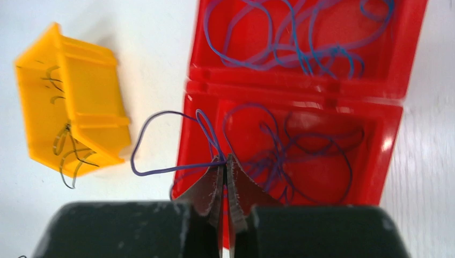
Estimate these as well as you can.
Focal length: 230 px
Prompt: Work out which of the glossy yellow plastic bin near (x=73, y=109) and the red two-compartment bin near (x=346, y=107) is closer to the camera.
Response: Should be the red two-compartment bin.

